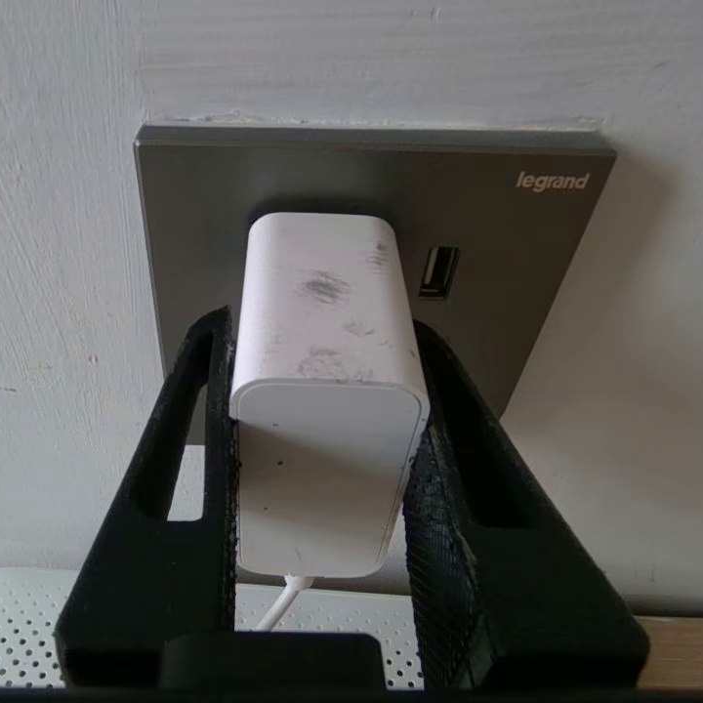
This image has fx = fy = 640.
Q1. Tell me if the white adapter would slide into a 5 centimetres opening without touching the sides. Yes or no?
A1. yes

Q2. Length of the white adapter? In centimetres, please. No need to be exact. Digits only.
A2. 7

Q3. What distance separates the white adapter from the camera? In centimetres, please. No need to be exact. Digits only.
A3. 10

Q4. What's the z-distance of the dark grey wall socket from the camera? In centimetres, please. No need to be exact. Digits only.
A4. 13

